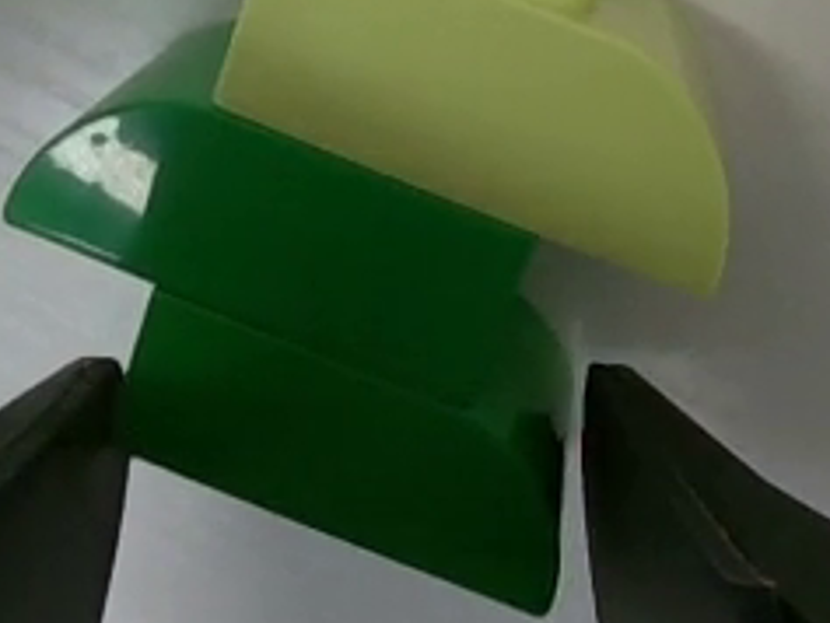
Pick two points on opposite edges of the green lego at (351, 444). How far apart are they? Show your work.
Actual span ~ 4.3 cm
Edge pixels: (125, 431), (562, 457)
Span in pixels = sqrt((562 - 125)**2 + (457 - 431)**2) = 438 px
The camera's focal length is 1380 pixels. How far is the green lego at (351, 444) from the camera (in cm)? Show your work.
Distance from the camera = focal length * actual span / span in pixels = 1380 * 4.3 / 438 = 13.5 cm
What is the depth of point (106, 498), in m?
0.14
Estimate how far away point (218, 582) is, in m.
0.18
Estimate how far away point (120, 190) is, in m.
0.12
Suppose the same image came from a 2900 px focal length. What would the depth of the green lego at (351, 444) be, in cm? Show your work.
Distance from the camera = focal length * actual span / span in pixels = 2900 * 4.3 / 438 = 28.5 cm
